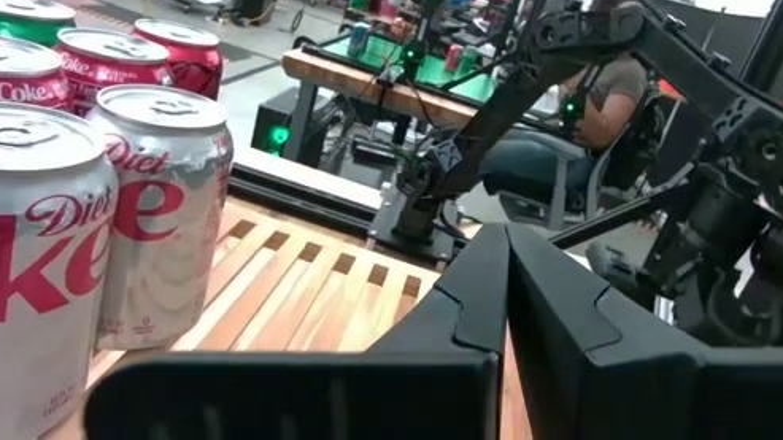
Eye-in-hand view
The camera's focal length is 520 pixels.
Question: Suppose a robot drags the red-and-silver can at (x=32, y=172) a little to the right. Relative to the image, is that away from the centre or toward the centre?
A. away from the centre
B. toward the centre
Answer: B

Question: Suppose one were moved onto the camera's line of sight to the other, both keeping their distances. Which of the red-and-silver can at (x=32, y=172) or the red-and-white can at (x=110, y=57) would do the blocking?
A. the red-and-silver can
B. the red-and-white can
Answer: A

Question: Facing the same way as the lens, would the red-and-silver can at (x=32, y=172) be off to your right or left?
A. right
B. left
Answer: B

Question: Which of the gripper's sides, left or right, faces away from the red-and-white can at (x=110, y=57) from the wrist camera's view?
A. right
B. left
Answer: A

